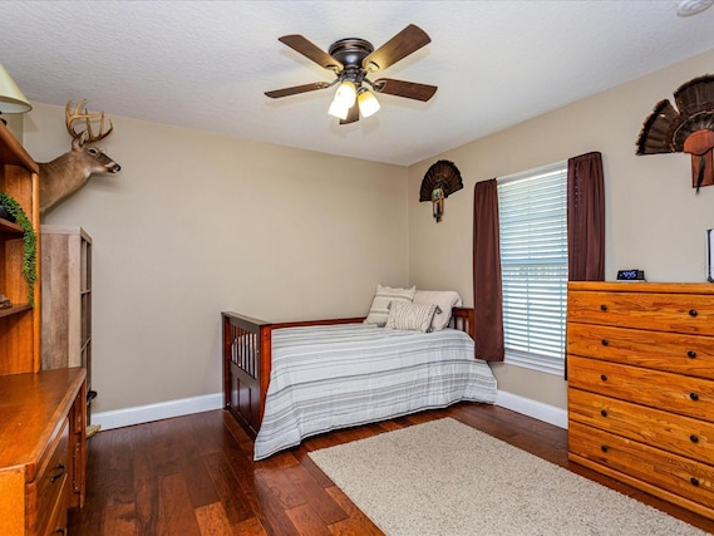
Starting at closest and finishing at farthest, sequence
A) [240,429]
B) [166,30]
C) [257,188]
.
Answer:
[166,30], [240,429], [257,188]

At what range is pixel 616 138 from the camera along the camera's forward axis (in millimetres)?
2762

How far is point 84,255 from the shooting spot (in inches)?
104

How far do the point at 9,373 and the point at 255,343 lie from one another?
1325 mm

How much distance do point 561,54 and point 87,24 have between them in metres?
2.59

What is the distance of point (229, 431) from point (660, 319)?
9.61ft

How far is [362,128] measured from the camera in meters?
3.53

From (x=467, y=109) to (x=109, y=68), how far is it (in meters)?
2.50

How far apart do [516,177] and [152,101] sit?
118 inches

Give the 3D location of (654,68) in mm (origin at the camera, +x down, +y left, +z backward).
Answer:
(-1252, -1863, -2518)

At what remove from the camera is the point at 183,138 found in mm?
3420

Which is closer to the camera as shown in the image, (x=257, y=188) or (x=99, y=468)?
(x=99, y=468)

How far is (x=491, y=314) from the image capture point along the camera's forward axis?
3.57 meters

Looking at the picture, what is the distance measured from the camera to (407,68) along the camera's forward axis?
8.10ft

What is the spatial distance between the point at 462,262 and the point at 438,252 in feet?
1.20

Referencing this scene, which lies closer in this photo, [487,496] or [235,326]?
[487,496]

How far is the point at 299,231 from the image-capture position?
402cm

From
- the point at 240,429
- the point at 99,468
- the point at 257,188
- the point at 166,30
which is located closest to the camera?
the point at 166,30

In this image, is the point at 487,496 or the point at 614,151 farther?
the point at 614,151

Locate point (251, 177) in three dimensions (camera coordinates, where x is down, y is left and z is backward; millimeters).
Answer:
(-867, 1015, -3753)

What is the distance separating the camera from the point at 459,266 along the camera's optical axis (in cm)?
399

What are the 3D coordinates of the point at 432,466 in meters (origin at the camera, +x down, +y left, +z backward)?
(1.22, -0.46, -2.44)

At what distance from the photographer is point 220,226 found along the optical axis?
11.8ft
